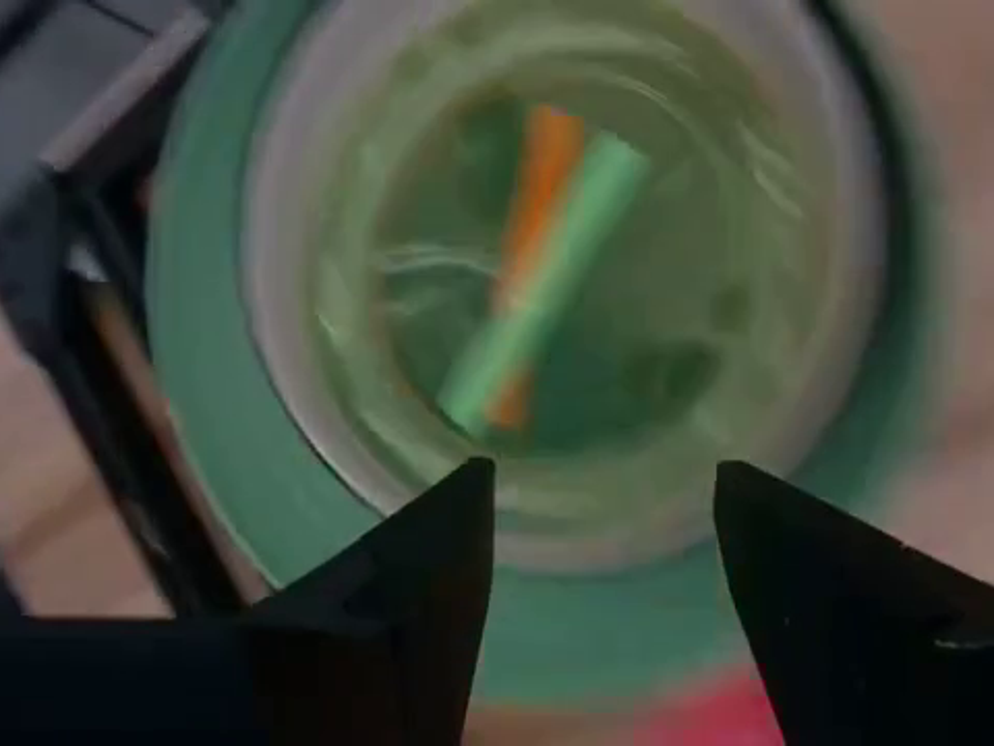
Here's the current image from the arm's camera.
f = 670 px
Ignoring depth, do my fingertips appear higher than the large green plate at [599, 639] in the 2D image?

yes

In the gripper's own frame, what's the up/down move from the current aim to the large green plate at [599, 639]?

9.4 centimetres down

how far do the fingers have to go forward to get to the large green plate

approx. 7.5 centimetres

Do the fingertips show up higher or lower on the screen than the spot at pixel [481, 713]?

higher

